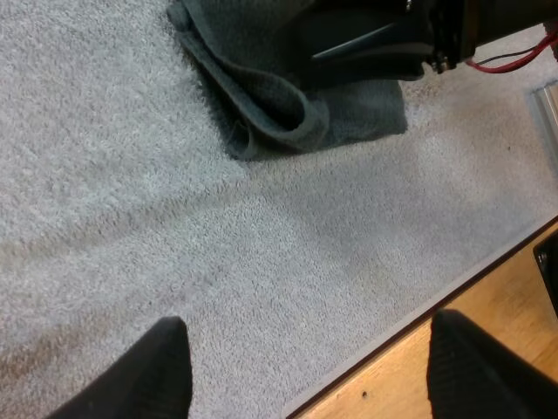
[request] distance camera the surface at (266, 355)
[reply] around 12.5 inches
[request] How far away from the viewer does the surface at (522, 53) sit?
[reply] around 21.1 inches
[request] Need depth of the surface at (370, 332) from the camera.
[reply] around 14.4 inches
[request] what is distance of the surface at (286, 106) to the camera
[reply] around 12.6 inches
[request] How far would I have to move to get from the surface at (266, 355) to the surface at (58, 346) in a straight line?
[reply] around 4.6 inches
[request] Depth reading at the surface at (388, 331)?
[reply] around 14.7 inches
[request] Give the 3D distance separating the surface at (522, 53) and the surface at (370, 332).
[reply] around 13.6 inches
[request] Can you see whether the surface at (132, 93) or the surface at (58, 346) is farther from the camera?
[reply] the surface at (132, 93)
